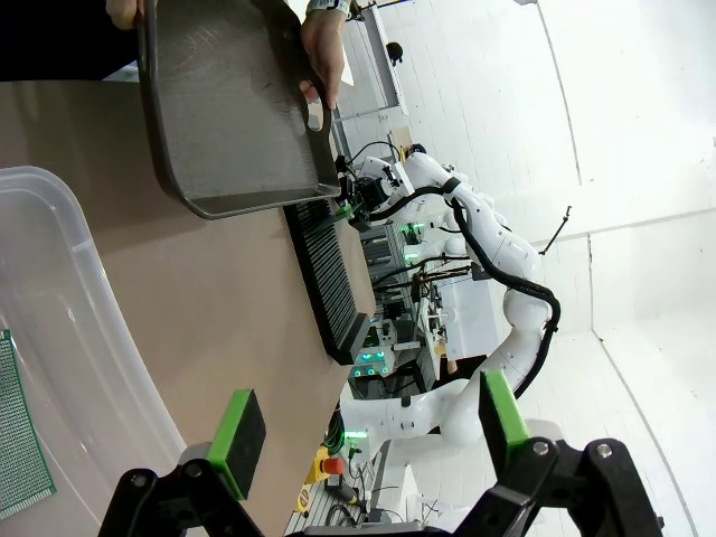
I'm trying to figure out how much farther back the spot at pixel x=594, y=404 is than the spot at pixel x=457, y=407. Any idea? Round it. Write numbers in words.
Two hundred thirty-three centimetres
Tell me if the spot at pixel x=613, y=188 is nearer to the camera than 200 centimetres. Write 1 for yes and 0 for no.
0
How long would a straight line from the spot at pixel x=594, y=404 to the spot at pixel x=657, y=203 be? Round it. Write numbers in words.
Two hundred thirty-eight centimetres
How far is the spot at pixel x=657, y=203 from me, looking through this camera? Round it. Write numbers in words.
Three hundred sixty-nine centimetres
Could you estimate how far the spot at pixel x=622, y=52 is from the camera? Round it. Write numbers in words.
Three hundred twenty-one centimetres
